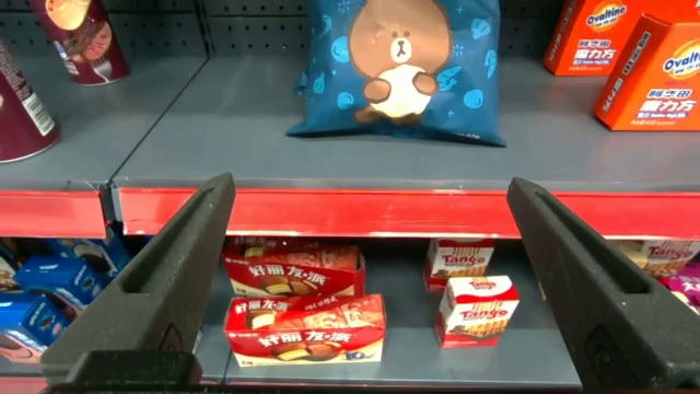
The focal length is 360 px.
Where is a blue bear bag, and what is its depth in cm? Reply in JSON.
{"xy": [399, 78], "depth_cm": 30.3}
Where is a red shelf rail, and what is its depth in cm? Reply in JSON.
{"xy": [319, 212], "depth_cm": 30.3}
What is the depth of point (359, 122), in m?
0.329
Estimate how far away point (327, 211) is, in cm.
30.3
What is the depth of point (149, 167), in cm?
31.2
